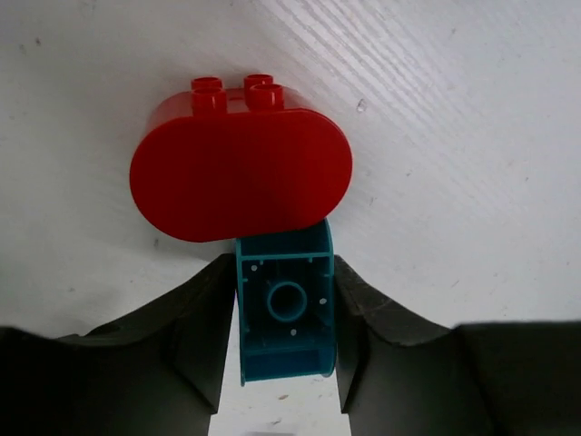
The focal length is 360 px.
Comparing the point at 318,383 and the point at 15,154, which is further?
the point at 318,383

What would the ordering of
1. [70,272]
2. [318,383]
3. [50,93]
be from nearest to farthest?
[50,93]
[70,272]
[318,383]

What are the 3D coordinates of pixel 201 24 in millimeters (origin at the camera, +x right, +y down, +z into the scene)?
(-27, -59, 105)

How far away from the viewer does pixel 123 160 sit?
120 millimetres

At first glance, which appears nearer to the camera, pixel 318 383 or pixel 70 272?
pixel 70 272

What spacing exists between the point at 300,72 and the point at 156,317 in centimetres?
8.7

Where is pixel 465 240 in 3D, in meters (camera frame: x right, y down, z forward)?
(0.086, 0.009, 0.177)

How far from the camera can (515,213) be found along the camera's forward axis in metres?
0.176

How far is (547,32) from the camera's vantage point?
0.130m

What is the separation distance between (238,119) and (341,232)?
0.266 feet

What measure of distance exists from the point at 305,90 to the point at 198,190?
2.08 inches

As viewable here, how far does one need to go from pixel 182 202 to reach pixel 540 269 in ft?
0.677

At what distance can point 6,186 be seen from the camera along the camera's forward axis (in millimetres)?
116

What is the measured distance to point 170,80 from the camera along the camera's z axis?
0.111m

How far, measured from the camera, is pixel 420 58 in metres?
0.125

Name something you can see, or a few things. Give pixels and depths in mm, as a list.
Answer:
- red oval lego (241,173): 99 mm
- teal lego (286,313): 124 mm

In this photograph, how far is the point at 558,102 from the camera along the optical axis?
0.147 metres

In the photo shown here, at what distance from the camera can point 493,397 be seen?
0.106ft
